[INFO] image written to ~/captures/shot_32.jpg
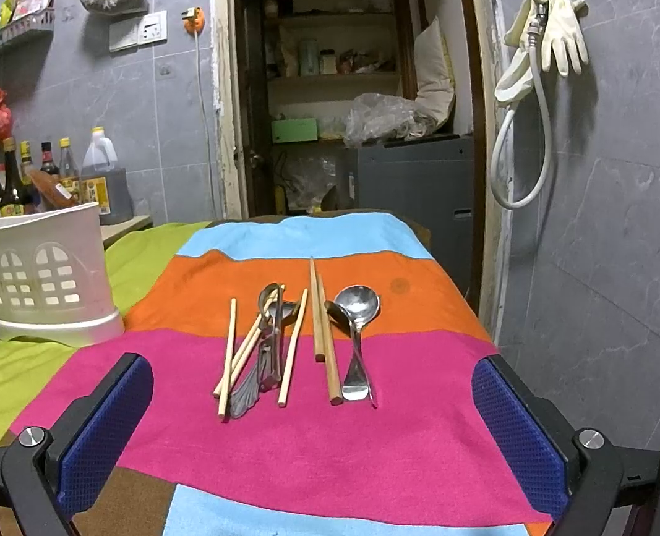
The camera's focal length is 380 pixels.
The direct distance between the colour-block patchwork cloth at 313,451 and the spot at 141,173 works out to 0.920 m.
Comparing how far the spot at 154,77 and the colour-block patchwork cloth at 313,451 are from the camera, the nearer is the colour-block patchwork cloth at 313,451.
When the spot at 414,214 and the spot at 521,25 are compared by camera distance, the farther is the spot at 414,214.
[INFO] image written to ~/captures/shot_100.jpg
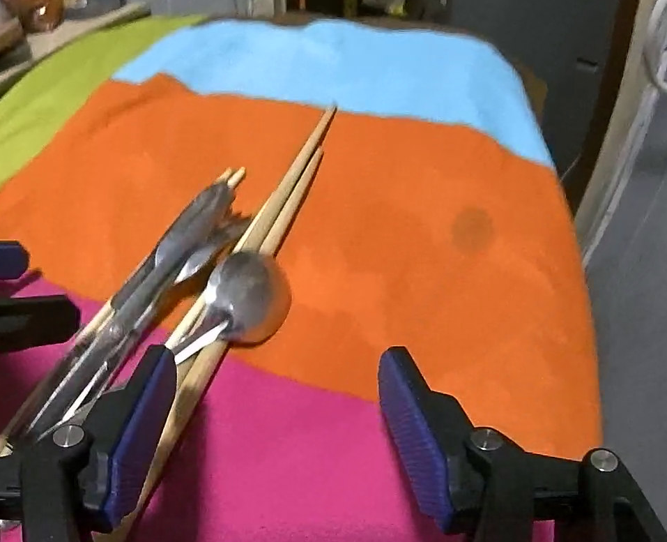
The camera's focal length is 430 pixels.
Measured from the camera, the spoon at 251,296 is 0.157 m away.
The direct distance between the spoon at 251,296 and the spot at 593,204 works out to 0.892 m.
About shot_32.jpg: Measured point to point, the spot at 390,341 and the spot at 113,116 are 0.939 m apart.
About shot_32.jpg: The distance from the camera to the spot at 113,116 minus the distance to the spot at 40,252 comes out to 0.561 m.
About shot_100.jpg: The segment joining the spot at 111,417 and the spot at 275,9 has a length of 0.769 m.
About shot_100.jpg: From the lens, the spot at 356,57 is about 0.332 m away.
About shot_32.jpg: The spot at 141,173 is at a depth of 0.891 m.
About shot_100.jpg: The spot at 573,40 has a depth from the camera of 0.864 m.
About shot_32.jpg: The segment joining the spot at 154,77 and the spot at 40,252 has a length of 0.742 m.
